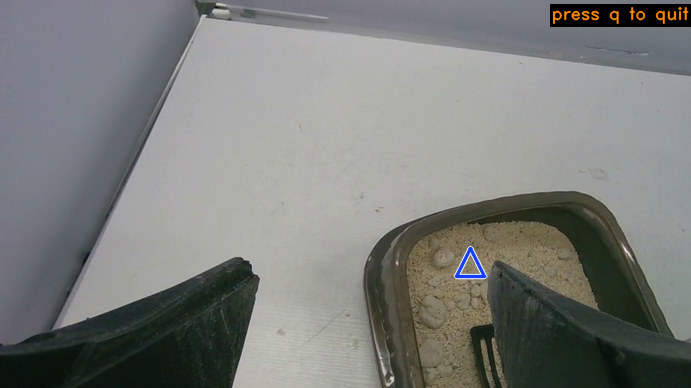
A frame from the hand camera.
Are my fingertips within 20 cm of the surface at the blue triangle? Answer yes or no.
no

